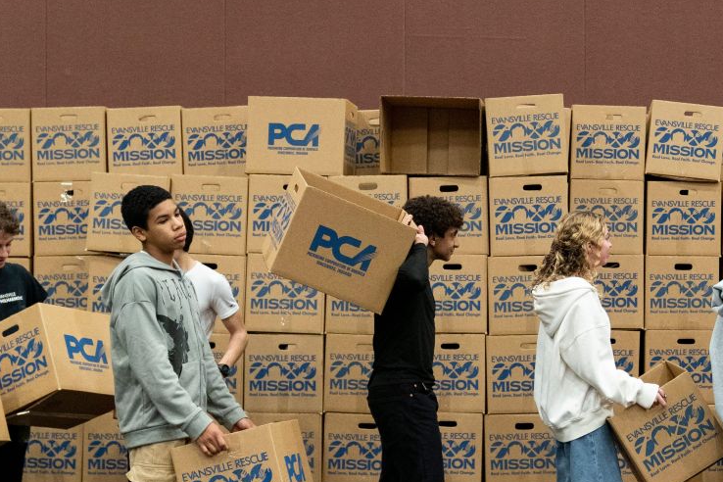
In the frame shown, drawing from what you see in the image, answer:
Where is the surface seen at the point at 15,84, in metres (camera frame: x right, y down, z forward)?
(-2.21, -1.00, 8.73)

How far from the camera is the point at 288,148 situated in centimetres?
589

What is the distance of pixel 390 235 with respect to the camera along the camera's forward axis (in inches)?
182

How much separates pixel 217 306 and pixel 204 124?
1.04 meters

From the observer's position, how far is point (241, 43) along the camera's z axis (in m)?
8.56

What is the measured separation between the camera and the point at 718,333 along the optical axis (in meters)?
4.63

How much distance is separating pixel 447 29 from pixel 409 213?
12.5 feet

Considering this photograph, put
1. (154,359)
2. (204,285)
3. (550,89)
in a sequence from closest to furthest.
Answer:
1. (154,359)
2. (204,285)
3. (550,89)

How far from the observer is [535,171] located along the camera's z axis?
5765mm

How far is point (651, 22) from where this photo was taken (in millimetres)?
8296

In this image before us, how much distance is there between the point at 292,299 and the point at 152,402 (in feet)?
5.27

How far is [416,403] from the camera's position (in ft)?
15.5

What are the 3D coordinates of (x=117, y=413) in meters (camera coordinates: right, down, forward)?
(-0.81, 0.58, 4.48)

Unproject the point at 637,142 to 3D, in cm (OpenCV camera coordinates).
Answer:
(123, -44, 577)

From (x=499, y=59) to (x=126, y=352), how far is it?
4703 mm

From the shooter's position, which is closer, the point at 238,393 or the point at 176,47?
the point at 238,393

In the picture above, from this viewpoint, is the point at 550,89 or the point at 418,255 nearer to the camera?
the point at 418,255

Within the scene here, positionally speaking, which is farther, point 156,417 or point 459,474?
point 459,474

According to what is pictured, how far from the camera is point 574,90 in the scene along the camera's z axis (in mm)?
8354

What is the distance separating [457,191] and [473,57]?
2.75 meters

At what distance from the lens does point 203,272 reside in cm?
536

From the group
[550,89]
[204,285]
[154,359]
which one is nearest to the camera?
[154,359]

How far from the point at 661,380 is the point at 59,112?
117 inches
